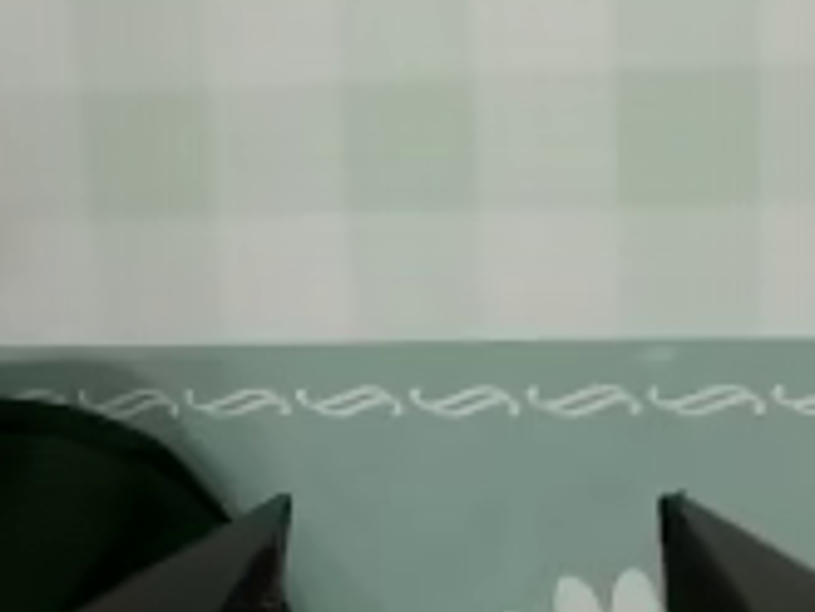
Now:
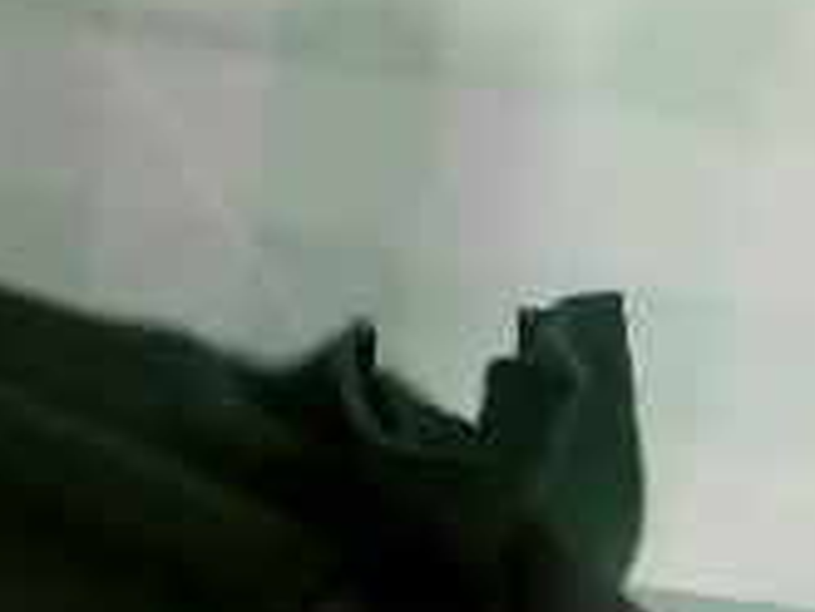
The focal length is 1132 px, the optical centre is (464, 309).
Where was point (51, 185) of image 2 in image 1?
out of view
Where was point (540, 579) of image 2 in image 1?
on the gripper
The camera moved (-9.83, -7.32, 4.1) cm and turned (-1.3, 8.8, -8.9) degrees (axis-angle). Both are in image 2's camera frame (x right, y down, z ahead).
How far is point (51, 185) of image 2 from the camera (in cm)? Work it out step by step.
In image 1: out of view, so can't triangulate
Estimated depth ≈ 28.0 cm
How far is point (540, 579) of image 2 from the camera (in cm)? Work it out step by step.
In image 1: it moves with the camera, so can't triangulate
Estimated depth ≈ 15.3 cm
